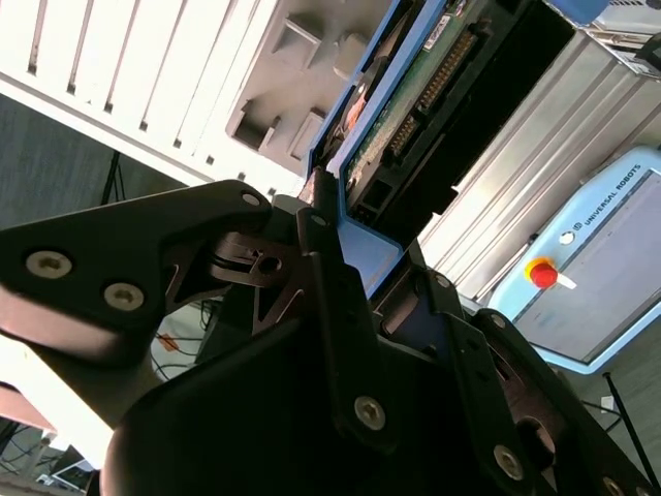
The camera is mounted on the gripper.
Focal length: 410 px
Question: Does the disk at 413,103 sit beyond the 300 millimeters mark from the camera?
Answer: no

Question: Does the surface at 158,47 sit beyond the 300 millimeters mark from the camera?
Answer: yes

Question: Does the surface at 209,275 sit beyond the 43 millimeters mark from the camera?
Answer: yes

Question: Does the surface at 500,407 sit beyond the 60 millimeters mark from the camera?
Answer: yes

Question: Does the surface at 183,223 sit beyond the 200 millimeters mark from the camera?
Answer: no

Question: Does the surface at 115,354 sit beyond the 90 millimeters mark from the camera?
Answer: no

